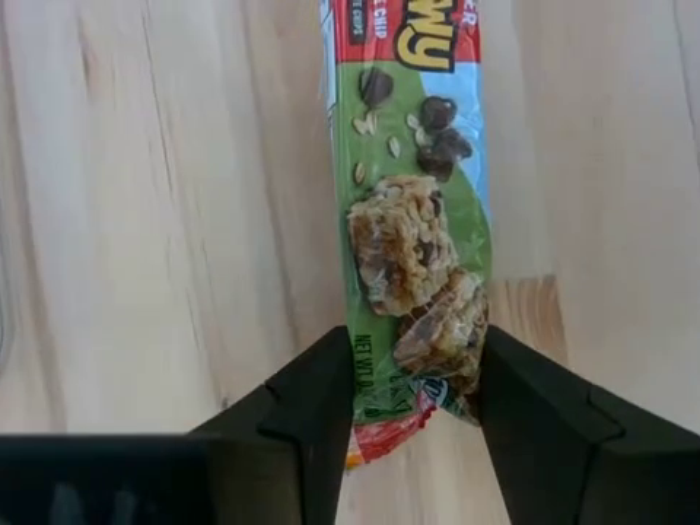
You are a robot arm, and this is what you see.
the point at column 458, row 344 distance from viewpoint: 9.0 cm
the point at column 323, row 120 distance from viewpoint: 13.8 cm
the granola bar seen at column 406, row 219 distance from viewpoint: 9.0 cm
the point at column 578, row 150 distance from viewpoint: 12.8 cm
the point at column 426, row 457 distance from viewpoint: 13.4 cm
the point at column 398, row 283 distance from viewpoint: 9.0 cm
